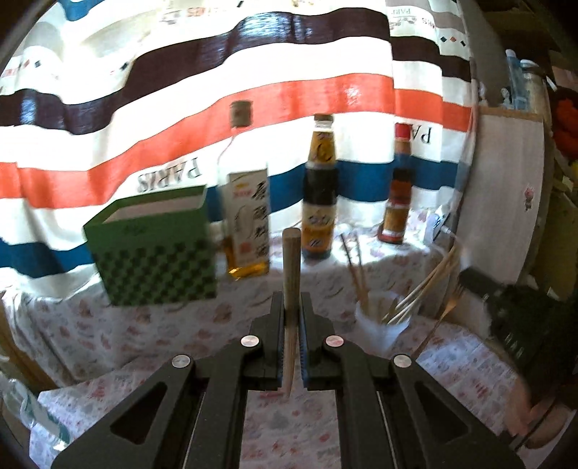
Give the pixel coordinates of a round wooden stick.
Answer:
(290, 274)

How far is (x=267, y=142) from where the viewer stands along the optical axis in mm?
305

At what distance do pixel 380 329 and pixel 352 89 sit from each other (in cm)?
36.5

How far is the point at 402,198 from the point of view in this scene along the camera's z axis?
0.401 metres

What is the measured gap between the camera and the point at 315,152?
0.320 metres

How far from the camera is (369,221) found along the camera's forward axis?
1.135 ft

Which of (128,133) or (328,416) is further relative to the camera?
(328,416)

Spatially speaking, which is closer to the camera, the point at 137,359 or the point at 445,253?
the point at 137,359

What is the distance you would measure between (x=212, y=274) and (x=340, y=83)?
336mm

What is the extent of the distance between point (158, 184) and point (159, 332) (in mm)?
248

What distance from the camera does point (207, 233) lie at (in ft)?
0.827

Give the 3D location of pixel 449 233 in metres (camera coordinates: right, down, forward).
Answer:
(0.379, -0.018, 0.417)

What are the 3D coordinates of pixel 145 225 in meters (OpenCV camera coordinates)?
(-0.166, -0.018, 0.221)

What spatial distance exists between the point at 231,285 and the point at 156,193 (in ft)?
0.646

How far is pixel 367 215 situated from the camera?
342 mm

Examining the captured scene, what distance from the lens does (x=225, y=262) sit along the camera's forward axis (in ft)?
1.116

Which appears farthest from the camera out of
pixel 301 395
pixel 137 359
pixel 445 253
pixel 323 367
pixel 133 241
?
pixel 445 253

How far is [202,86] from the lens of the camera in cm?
25.7
